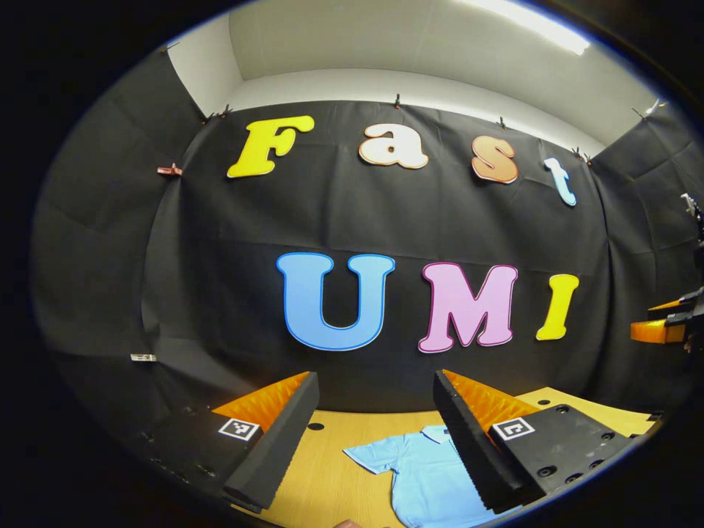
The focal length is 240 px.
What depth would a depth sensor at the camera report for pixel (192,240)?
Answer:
roughly 62.8 centimetres
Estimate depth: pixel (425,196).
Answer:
roughly 64.8 centimetres
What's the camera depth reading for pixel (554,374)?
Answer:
roughly 59.2 centimetres
